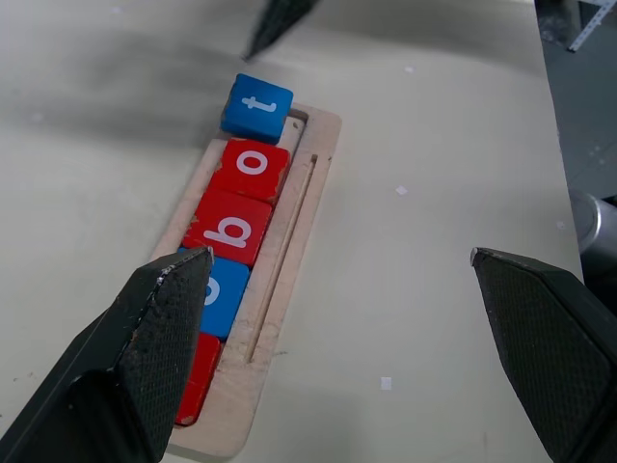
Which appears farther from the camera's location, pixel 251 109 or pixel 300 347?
pixel 251 109

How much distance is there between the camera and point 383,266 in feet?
0.561

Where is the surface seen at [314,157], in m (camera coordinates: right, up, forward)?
(0.003, 0.038, 0.195)

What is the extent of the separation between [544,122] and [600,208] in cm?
13.7

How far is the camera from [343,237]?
17.6cm

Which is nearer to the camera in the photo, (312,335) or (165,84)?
(312,335)

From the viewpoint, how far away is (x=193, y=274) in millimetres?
90

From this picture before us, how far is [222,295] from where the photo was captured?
0.148 meters

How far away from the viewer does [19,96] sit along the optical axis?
18.7 cm

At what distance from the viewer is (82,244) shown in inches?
6.28

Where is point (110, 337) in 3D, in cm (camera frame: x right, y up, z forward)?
(-3.2, -1.7, 6.2)

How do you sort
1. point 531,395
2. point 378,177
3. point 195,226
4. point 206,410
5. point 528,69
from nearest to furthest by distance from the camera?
point 531,395 → point 206,410 → point 195,226 → point 378,177 → point 528,69

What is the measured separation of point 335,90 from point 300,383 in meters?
0.160

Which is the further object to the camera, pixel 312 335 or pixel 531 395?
pixel 312 335

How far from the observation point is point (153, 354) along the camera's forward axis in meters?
0.068

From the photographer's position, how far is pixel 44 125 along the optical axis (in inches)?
7.22

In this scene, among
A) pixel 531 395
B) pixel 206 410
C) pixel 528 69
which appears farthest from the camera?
pixel 528 69

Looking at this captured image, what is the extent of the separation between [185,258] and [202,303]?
0.016 m

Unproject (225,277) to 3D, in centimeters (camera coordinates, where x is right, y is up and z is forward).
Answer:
(-3.3, -1.8, 15.2)

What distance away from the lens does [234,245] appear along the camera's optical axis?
15.9 cm

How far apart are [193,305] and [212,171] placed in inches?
4.05

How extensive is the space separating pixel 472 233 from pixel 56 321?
18.4 cm

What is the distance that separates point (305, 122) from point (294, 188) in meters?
0.044
